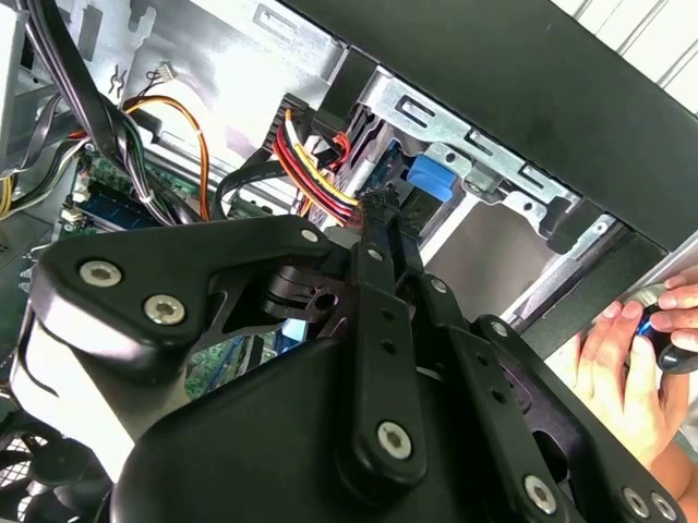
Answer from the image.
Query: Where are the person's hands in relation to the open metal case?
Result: The hands are next to the case, at the right side of the view.
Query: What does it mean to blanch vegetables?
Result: Boil them briefly, then chill them in ice water.
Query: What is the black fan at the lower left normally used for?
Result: It is normally used to move air and keep things cool.
Query: Is the point @ [491, 162] less than 7 cm out from the lens?
Result: no
Query: Which is the far one, the surface at [569, 272] or the surface at [23, 356]?
Result: surface at [569, 272]
Query: What's the depth to the surface at [644, 206], in cm? Digits only.
Result: 14.1
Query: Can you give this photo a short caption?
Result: A black robot gripper reaches into an open computer case while a person works nearby.
